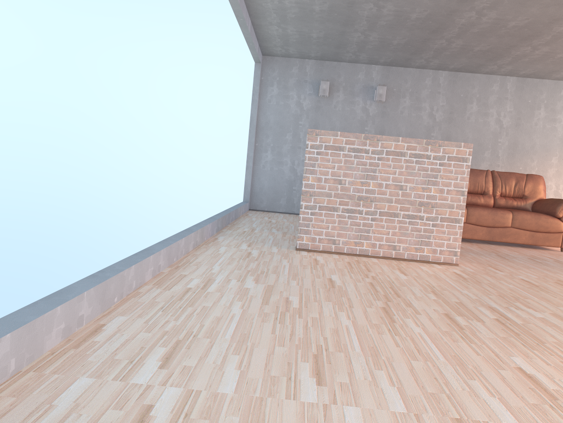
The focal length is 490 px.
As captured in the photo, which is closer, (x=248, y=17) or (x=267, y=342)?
(x=267, y=342)

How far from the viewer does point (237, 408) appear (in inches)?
54.1

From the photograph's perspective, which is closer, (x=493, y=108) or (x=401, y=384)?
(x=401, y=384)

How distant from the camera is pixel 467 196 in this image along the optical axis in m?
6.66

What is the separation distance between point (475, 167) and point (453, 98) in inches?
45.2

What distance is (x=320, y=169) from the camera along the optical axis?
13.8 feet

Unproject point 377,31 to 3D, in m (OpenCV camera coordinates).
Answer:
(1.17, -2.19, 5.92)

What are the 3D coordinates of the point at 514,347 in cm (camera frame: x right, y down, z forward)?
(102, 60, 214)

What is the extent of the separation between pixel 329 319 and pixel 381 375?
2.05ft

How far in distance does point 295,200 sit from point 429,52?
296 cm

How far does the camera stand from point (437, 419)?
1.42 m

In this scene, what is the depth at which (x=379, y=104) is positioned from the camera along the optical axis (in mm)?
7729

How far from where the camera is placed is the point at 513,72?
7.37 m

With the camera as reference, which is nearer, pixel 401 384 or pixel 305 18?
pixel 401 384

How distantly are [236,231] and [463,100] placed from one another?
4589mm

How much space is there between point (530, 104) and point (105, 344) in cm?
773

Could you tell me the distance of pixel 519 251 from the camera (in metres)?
5.72

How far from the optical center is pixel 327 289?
9.52 feet

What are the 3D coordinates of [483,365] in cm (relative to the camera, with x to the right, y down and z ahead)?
(78, 60, 189)

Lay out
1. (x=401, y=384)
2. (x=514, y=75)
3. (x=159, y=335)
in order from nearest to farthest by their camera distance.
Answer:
1. (x=401, y=384)
2. (x=159, y=335)
3. (x=514, y=75)

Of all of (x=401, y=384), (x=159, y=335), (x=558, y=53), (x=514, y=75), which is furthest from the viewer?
(x=514, y=75)

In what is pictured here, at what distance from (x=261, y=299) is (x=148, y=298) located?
0.57m

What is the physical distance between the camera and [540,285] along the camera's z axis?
3700 millimetres
